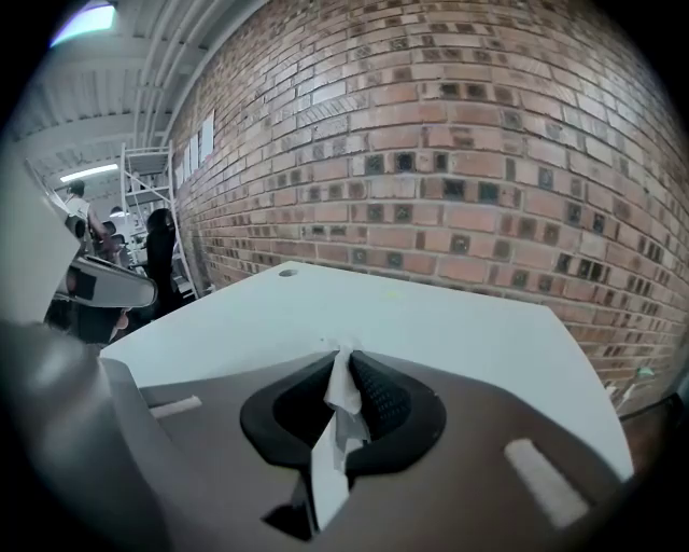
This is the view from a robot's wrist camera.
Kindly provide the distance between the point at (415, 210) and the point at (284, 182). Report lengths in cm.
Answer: The segment joining the point at (415, 210) and the point at (284, 182) has a length of 43.0 cm.
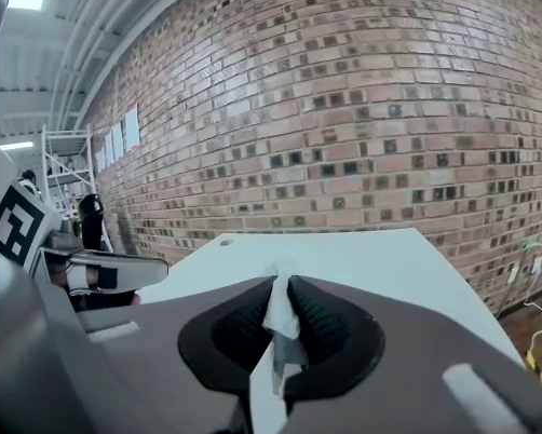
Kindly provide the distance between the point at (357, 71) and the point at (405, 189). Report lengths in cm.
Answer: The segment joining the point at (357, 71) and the point at (405, 189) has a length of 44.0 cm.
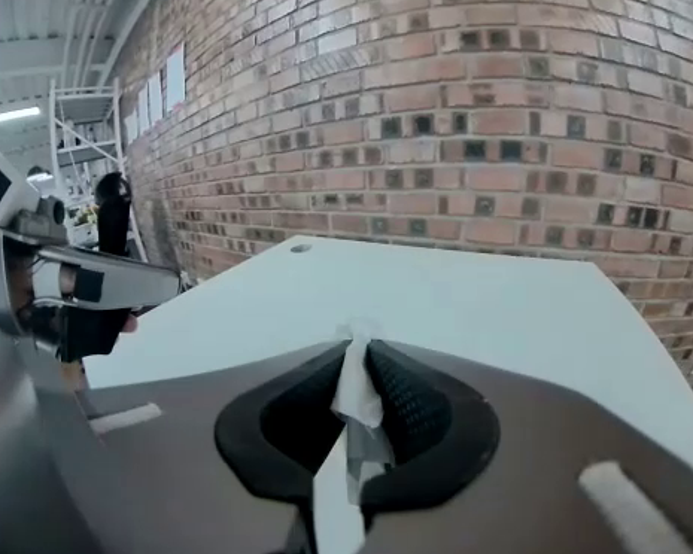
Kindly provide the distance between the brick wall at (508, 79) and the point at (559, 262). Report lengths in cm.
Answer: The segment joining the brick wall at (508, 79) and the point at (559, 262) has a length of 40.4 cm.
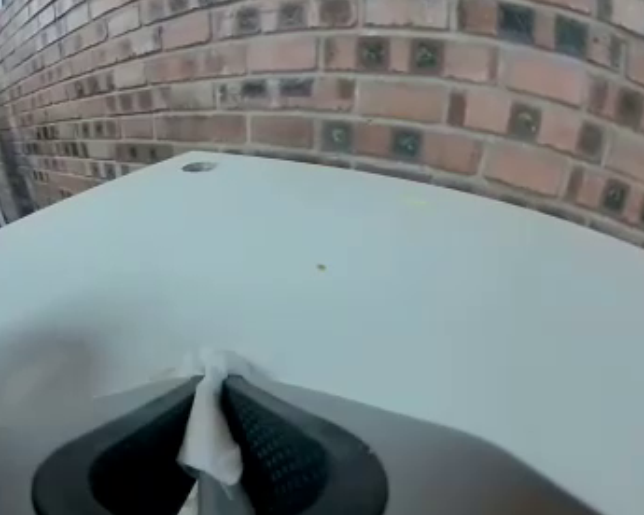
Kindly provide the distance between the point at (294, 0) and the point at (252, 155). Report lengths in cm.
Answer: The segment joining the point at (294, 0) and the point at (252, 155) has a length of 25.9 cm.
